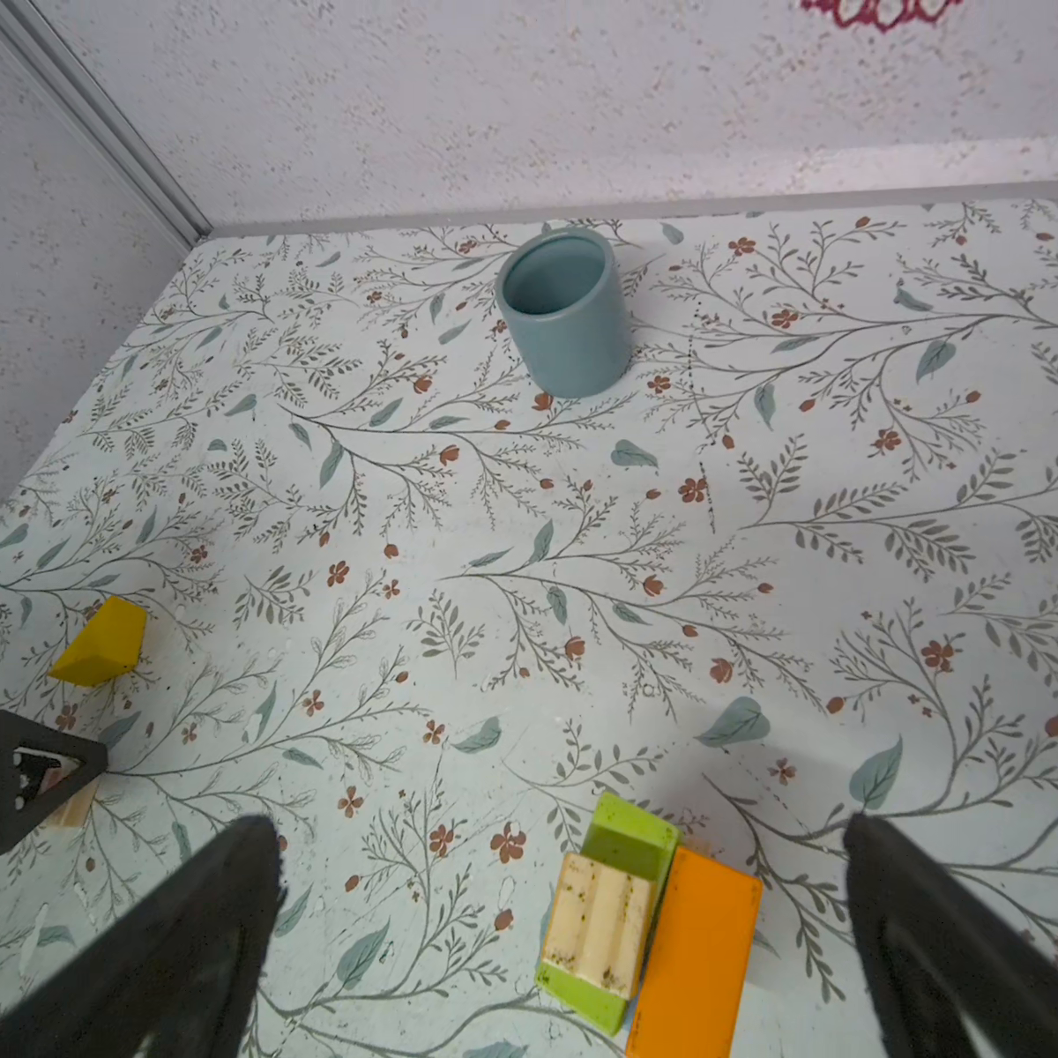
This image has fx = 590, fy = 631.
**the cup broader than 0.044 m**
Yes.

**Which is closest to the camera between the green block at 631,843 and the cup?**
The green block.

